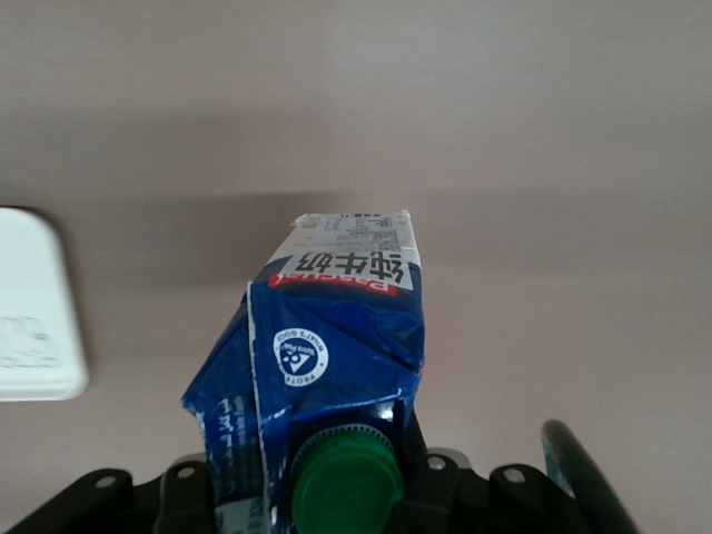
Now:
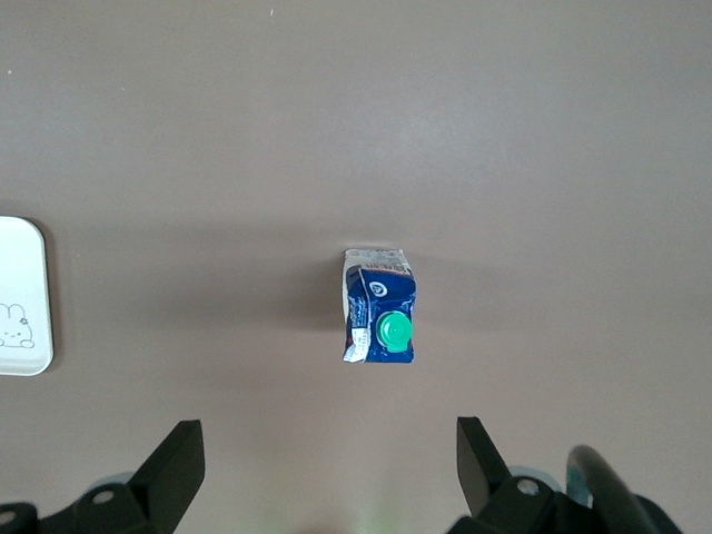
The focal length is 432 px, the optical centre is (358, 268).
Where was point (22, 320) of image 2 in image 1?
[40, 337]
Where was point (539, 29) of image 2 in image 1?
out of view
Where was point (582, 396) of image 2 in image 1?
[695, 380]
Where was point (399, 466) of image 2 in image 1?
[492, 459]
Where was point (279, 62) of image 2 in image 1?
out of view
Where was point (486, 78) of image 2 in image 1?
out of view
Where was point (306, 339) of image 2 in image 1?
hidden
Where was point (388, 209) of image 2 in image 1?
[511, 181]
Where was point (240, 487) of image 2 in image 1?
hidden
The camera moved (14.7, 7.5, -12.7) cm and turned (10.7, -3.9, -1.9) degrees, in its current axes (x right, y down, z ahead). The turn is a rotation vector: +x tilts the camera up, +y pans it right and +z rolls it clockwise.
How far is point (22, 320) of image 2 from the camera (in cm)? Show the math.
Same point in image 1: (40, 337)
Lens distortion: small
Without the rotation = (40, 337) rotated by (-10.7, 3.9, 1.9) degrees = (67, 408)
Disparity in y = 408 - 320 = 88 px
Pixels from centre = 408 - 268 = 140 px
Depth = (focal length * move down - pixels from centre * move ahead) / disparity = (432 * 7.5 - 140 * (-12.7)) / 88 = (3240 - (-1778)) / 88 = 5018 / 88 = 57.0 cm
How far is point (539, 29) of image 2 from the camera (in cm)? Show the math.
Same point in image 1: out of view, so can't triangulate
Depth ≈ 51.5 cm
